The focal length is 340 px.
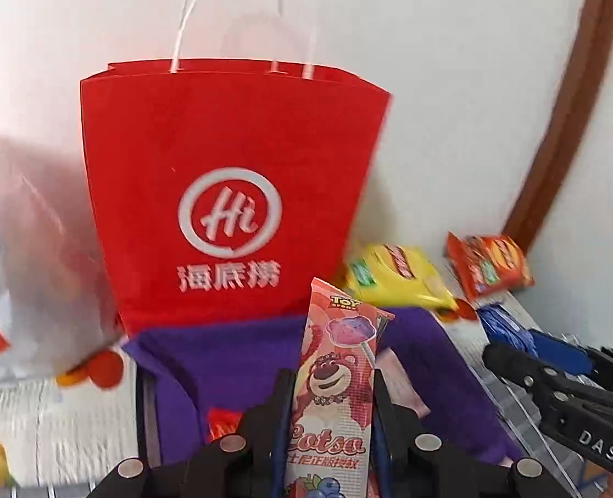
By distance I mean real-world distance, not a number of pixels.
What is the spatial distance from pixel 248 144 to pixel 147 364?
0.207m

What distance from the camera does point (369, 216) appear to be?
498mm

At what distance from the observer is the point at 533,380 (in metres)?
0.133

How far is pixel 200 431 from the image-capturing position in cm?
25.5

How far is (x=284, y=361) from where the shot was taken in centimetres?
33.6

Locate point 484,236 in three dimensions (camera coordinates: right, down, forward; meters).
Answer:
(0.318, -0.029, 0.550)

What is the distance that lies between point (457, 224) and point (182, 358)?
1.663 ft

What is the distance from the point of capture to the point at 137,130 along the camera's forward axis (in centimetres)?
20.2

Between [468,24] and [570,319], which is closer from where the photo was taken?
[468,24]

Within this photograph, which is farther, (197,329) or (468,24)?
(468,24)

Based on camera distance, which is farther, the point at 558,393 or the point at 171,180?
the point at 171,180

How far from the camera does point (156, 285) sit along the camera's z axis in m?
0.288

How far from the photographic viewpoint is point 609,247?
425mm

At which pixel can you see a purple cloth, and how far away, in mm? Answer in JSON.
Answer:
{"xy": [224, 362], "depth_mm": 320}

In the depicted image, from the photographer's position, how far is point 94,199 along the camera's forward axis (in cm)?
21.8

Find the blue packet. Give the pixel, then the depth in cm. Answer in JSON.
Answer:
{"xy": [505, 324], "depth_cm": 17.6}

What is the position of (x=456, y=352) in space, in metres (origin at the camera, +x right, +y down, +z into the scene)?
(0.174, 0.117, 0.352)

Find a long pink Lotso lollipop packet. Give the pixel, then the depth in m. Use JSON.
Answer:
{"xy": [334, 434], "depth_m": 0.087}

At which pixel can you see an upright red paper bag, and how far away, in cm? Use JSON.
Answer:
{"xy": [235, 186], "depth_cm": 25.8}

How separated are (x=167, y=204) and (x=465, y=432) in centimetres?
35.1

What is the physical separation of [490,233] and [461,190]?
6.41 inches
